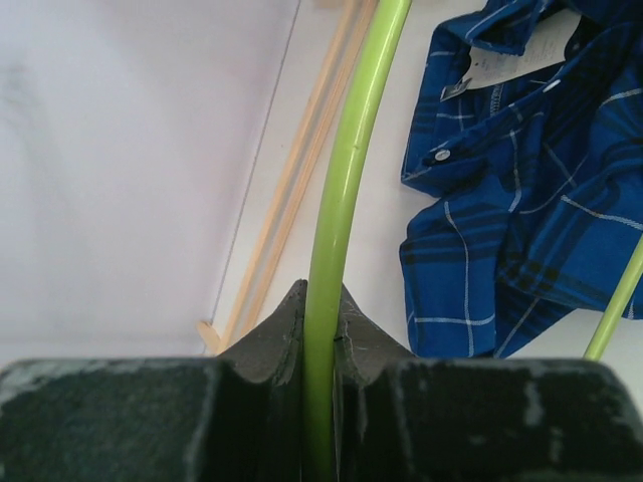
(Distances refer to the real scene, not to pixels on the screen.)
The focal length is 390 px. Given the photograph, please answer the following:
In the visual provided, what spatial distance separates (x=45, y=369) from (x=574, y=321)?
34.8 cm

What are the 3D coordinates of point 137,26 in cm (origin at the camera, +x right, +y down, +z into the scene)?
(-27.4, -31.5, 56.6)

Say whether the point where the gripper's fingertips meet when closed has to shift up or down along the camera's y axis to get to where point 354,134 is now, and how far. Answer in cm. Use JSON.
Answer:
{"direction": "up", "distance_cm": 4.3}

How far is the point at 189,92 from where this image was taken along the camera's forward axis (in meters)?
0.63

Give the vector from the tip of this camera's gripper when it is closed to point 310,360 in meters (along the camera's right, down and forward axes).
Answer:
(-0.001, 0.010, -0.056)

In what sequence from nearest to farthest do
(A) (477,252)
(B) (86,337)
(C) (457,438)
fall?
1. (C) (457,438)
2. (A) (477,252)
3. (B) (86,337)

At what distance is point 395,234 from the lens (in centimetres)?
44.5

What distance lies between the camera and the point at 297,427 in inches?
3.72

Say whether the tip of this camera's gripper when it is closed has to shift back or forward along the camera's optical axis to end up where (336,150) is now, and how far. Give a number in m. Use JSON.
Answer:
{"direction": "back", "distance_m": 0.057}

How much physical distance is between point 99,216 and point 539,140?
0.59 meters

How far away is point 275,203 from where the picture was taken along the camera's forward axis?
615mm

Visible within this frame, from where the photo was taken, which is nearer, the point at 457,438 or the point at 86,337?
the point at 457,438

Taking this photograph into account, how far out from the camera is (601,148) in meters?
0.22

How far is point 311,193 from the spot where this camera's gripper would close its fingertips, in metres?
0.43

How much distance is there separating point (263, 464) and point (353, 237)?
43.6 centimetres

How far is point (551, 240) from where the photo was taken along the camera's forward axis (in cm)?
23.1

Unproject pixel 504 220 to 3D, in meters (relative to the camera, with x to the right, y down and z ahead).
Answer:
(0.121, -0.014, 0.262)

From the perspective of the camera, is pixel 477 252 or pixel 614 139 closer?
pixel 614 139

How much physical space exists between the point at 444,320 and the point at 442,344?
17 millimetres

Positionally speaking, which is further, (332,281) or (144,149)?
(144,149)

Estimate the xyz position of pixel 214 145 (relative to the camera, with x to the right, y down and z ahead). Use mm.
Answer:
(-192, -169, 681)

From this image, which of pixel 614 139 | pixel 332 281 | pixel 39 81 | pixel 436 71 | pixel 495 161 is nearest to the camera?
pixel 332 281

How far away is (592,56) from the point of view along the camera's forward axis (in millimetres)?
254

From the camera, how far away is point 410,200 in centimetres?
43.7

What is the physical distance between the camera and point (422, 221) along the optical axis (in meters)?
0.31

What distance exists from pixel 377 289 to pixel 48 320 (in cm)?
50.2

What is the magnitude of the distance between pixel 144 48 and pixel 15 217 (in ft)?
0.99
